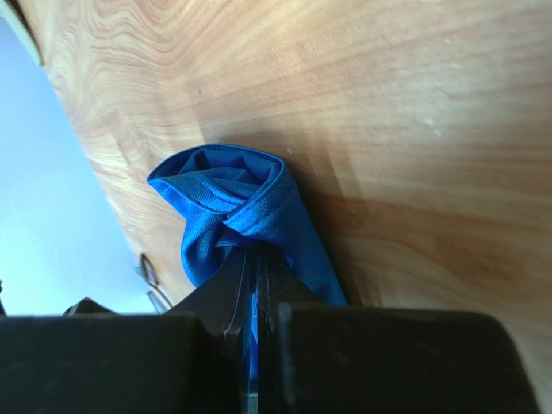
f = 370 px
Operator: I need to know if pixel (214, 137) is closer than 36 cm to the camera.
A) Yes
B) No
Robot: A) Yes
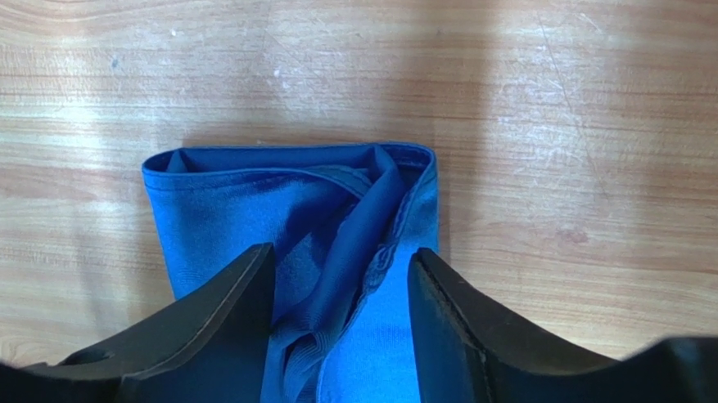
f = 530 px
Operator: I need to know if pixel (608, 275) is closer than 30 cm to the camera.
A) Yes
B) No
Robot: A) Yes
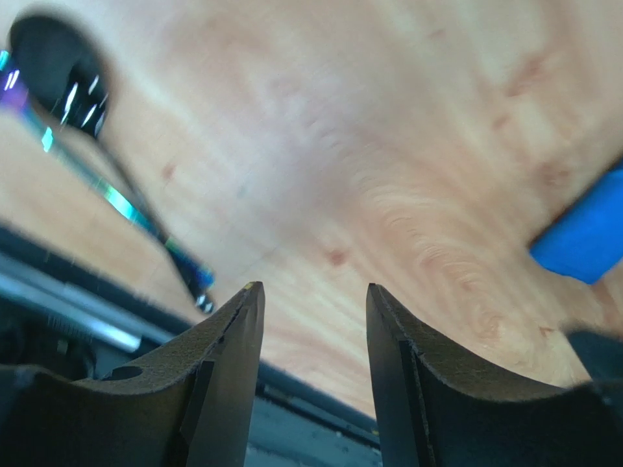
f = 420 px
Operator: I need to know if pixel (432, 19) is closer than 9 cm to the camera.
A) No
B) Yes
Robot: A) No
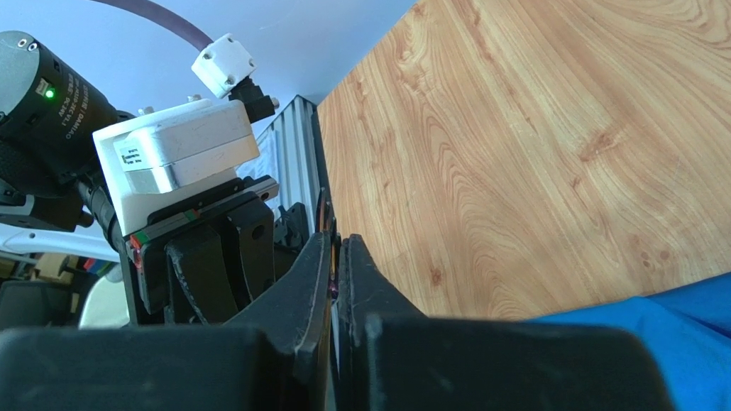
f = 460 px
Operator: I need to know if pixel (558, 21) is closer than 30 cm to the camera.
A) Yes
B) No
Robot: B) No
